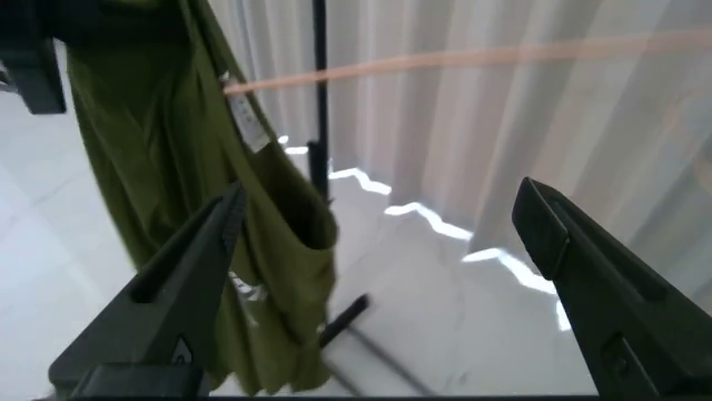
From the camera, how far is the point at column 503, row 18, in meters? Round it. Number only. 1.01
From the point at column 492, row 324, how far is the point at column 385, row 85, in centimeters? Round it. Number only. 96
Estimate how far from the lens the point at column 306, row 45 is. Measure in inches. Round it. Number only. 60
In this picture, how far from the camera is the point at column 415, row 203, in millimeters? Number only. 1638
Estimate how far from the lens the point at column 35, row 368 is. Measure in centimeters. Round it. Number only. 110
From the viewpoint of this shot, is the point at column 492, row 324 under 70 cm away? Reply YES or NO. NO
